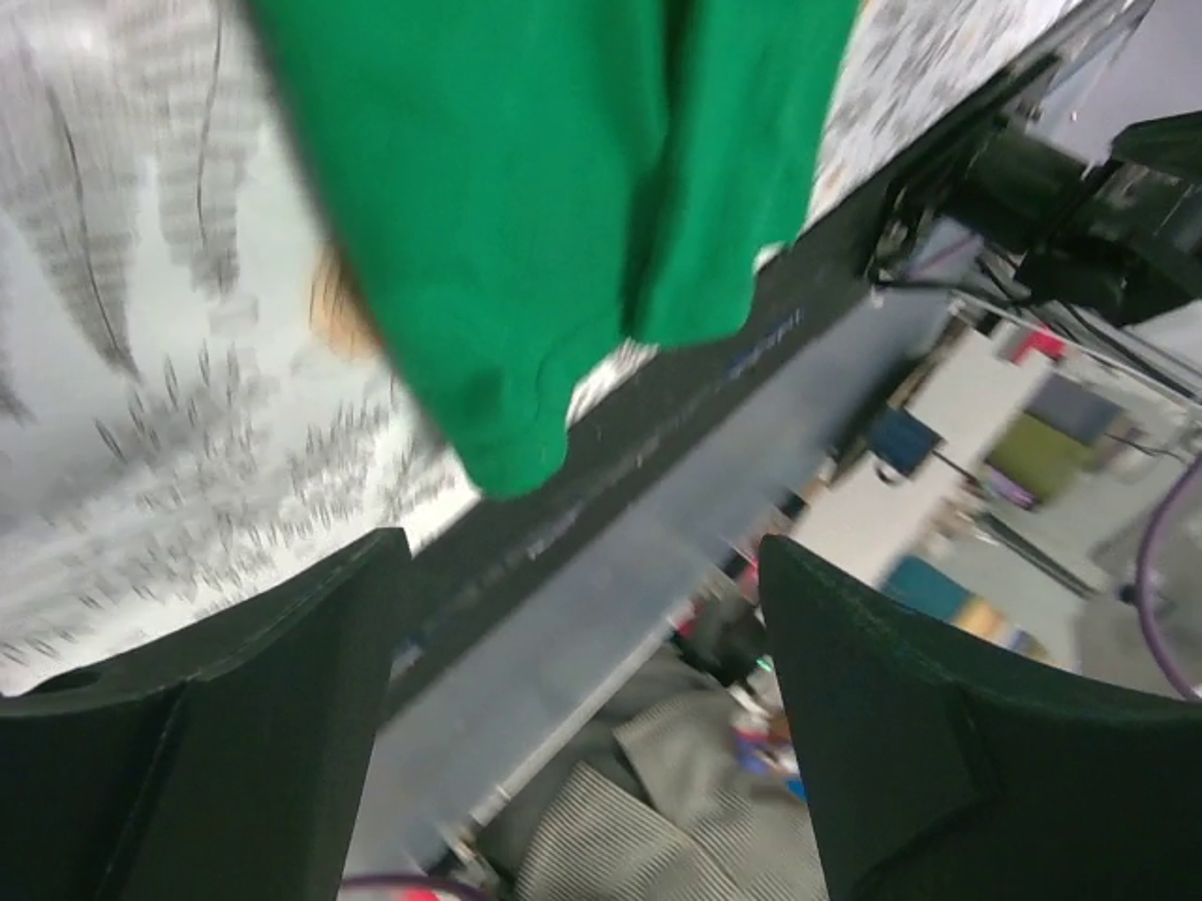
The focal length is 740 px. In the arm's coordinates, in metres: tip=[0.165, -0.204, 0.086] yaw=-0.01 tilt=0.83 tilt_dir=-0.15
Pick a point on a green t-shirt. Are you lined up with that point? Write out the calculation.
Green t-shirt: at (556, 179)
Going straight down, the gripper lands at: (368, 366)
Gap right in the picture ≈ 0.059 m
Gap up in the picture ≈ 0.024 m
Picture right, in the arm's axes = (cos(yaw), sin(yaw)) = (cos(-0.01), sin(-0.01)) = (1.000, -0.010)
Picture up, in the arm's axes = (-sin(yaw), cos(yaw)) = (0.010, 1.000)
Move = gap right × picture right + gap up × picture up = 0.059 × (1.000, -0.010) + 0.024 × (0.010, 1.000) = (0.059, 0.023) m
Target = tip + move = (0.165, -0.204) + (0.059, 0.023) = (0.224, -0.181) m
Length of the move = √(0.059² + 0.023²) = 0.063 m
Lined up (within 0.02 m)? 0.063 ≥ 0.02, so no
